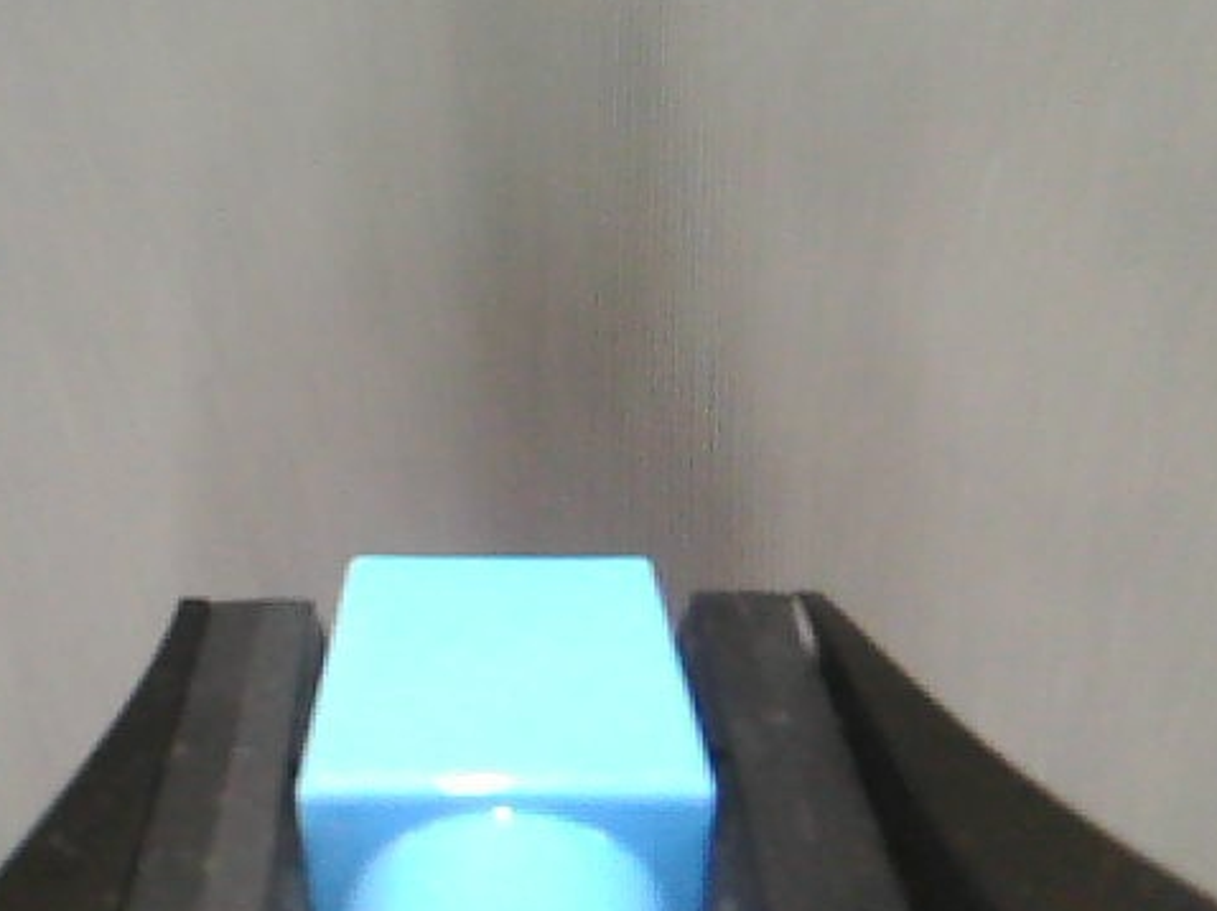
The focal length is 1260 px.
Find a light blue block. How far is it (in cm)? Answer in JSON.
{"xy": [505, 774], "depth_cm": 8.4}
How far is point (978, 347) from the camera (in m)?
0.300
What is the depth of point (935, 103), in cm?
31.1
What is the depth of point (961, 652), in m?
0.288
